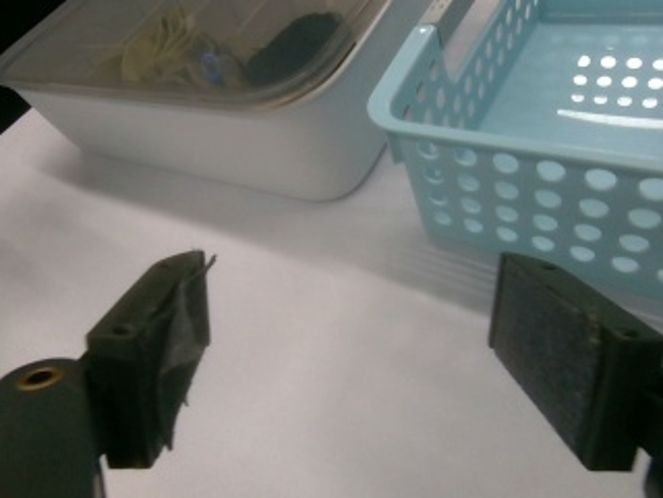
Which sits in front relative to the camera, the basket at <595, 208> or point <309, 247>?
basket at <595, 208>

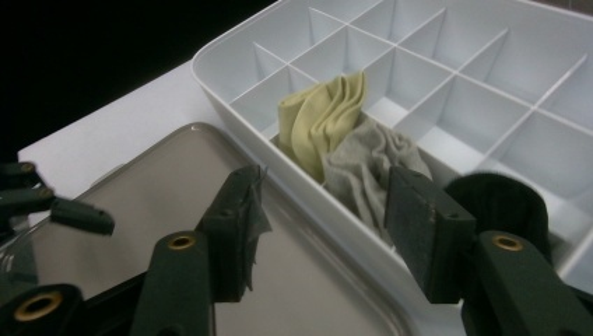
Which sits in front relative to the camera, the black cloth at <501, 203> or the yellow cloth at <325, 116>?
black cloth

